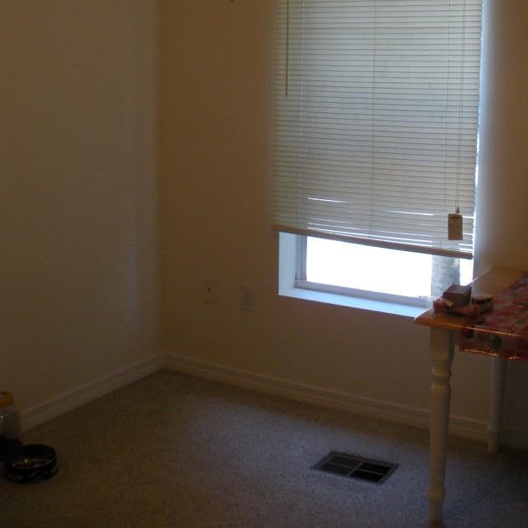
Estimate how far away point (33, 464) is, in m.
3.246
